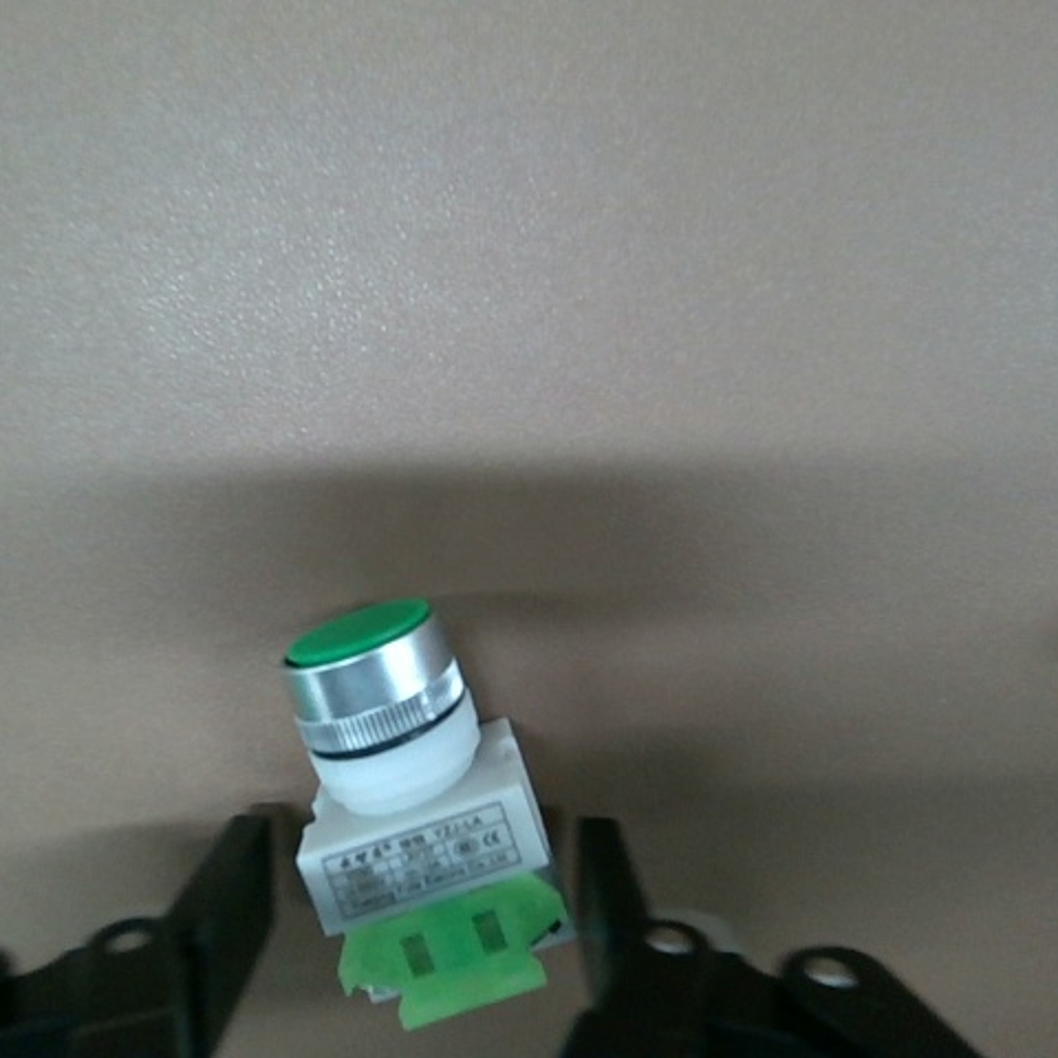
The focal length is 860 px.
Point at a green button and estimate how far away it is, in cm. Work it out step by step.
Position in the image: (353, 633)
Edge pixels: (287, 661), (428, 604)
Apparent span = √((428 - 287)² + (661 - 604)²) = 152 px
Real span ≈ 2.5 cm
Depth = focal length × real span / apparent span = 860 × 2.5 / 152 = 14.1 cm
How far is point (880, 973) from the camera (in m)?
0.106
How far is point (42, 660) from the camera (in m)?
0.150
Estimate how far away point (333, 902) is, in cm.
13.3
